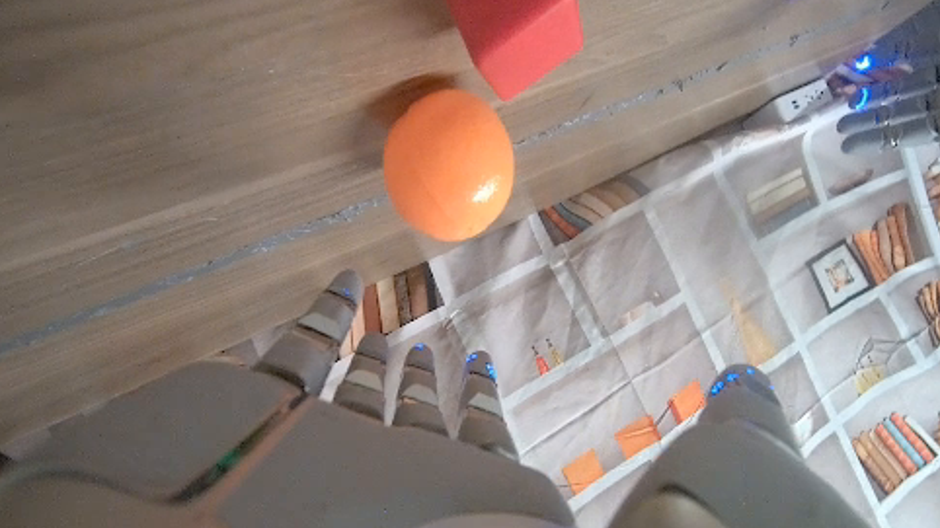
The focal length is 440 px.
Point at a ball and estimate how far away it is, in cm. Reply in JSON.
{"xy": [449, 160], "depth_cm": 21.4}
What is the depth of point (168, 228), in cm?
23.4
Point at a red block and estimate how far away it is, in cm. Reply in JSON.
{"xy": [508, 12], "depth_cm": 15.1}
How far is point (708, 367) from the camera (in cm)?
67.5
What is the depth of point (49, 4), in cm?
11.5
